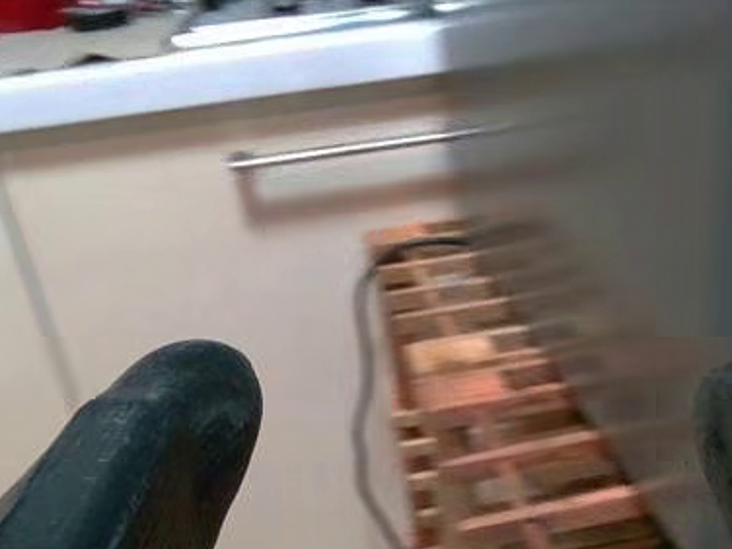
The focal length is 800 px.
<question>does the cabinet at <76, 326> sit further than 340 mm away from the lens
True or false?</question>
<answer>True.</answer>
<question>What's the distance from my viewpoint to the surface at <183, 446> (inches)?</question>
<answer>Approximately 3 in.</answer>
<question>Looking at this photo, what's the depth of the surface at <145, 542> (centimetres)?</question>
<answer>The surface at <145, 542> sits about 7 cm away.</answer>
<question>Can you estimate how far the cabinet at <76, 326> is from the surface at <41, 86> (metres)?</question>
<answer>It comes to 0.20 m.</answer>
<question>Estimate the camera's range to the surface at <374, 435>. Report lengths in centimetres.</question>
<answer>The camera is 77 cm from the surface at <374, 435>.</answer>
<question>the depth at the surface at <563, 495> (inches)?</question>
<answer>The surface at <563, 495> sits about 15 in away.</answer>
